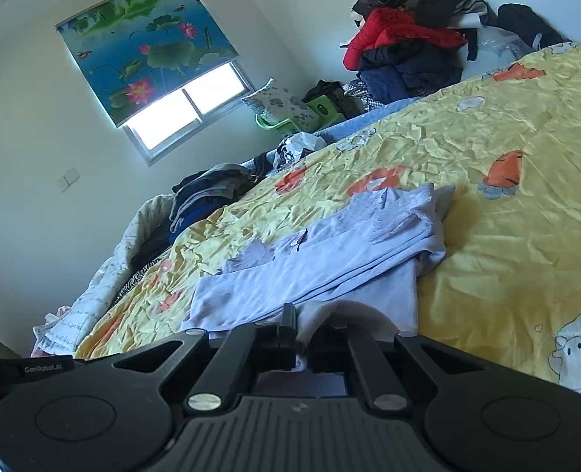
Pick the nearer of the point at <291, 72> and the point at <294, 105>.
The point at <294, 105>.

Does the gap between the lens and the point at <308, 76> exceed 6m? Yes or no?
No.

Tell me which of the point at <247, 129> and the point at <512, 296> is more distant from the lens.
The point at <247, 129>.

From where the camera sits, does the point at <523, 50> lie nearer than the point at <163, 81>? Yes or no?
Yes.

